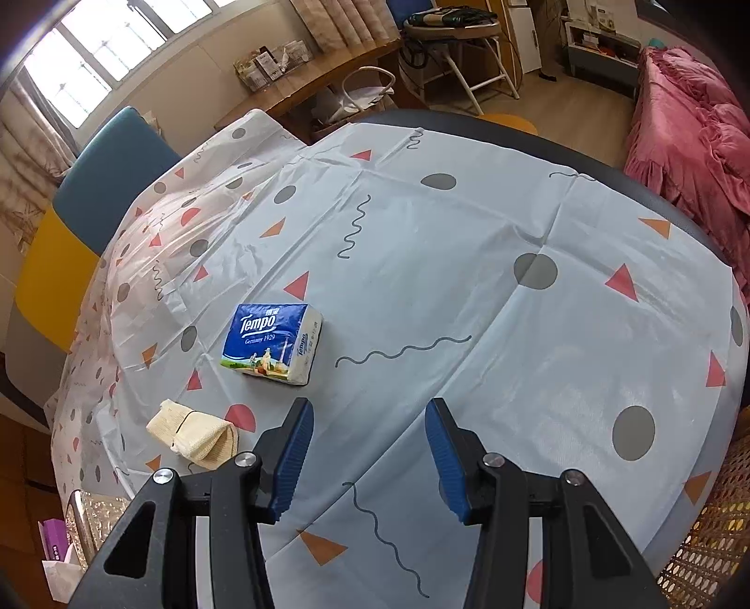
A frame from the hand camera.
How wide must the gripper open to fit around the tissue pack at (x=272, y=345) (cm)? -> 5.3 cm, roughly.
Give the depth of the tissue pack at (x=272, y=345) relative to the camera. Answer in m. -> Depth: 0.186 m.
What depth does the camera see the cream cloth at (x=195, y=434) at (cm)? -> Looks like 18.8 cm.
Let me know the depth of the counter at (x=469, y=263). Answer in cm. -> Somewhere near 18.5 cm.
